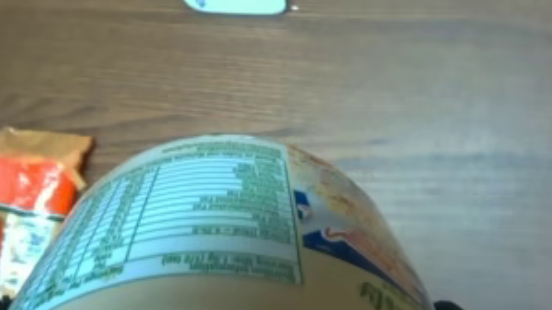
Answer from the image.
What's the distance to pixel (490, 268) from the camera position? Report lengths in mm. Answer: Roughly 434 millimeters
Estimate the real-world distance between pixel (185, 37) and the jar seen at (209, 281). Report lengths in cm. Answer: Roughly 46.6 centimeters
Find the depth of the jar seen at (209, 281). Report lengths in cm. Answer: Roughly 7.0 centimeters
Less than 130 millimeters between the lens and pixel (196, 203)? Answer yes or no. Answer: Yes
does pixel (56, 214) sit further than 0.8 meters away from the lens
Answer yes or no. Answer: No
